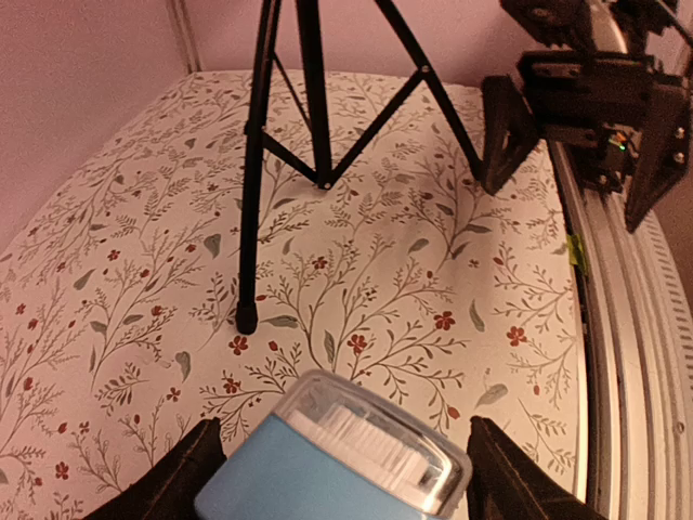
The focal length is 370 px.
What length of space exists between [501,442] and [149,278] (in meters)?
0.35

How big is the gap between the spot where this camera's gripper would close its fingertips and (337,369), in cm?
18.0

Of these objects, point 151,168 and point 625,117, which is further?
point 151,168

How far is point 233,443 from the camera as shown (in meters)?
0.23

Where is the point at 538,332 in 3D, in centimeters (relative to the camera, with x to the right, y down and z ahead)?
(16.4, 6.5, 27.7)

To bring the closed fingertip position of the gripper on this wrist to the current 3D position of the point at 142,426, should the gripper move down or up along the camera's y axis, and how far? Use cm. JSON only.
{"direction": "down", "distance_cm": 8.3}

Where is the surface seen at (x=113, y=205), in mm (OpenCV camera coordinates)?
(-302, -65, 418)

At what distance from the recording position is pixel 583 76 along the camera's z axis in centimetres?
17.3

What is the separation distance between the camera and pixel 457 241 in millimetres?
348

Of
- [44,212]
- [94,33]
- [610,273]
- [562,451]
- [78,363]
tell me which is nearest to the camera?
[562,451]

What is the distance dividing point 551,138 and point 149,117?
63.2 centimetres

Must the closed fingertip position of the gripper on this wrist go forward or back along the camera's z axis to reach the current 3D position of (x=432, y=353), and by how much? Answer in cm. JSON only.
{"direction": "forward", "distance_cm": 18.0}

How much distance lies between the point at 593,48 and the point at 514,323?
8.65 inches

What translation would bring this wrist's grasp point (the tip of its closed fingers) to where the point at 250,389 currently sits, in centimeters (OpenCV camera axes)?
(-7.1, 5.0, 16.8)

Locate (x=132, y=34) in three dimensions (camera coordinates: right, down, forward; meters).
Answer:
(-0.404, -0.424, 0.542)

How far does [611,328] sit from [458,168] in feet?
0.82

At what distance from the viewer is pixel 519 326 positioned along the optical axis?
0.925 feet

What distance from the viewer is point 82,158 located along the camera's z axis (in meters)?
0.51

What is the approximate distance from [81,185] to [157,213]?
0.636 feet

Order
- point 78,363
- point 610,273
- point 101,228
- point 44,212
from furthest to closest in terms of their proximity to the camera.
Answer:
point 44,212, point 101,228, point 610,273, point 78,363

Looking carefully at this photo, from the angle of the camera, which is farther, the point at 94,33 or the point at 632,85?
the point at 94,33

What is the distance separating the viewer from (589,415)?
9.39 inches

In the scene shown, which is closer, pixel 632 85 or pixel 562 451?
pixel 632 85

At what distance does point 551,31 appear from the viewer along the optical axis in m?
0.15

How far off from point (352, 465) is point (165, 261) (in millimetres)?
344

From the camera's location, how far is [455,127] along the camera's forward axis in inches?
13.75

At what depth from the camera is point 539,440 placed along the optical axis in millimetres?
219
